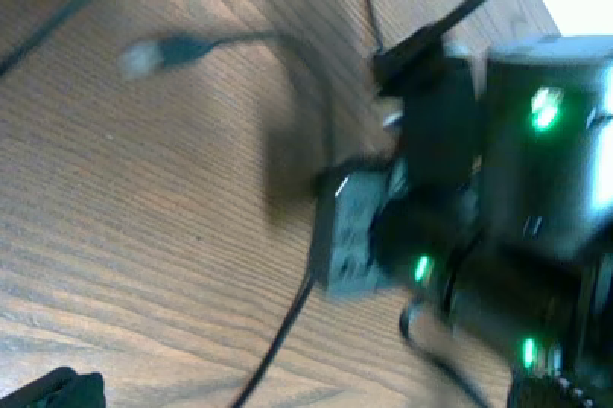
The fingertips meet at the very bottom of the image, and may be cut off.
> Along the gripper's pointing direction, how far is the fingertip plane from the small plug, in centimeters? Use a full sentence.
Along the gripper's pointing direction, the small plug lies ahead of the fingertips by 19.5 centimeters.
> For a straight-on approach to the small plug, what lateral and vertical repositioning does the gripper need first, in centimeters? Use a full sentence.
The gripper is lined up with the small plug once it moves 8.1 centimeters left and 3.8 centimeters up.
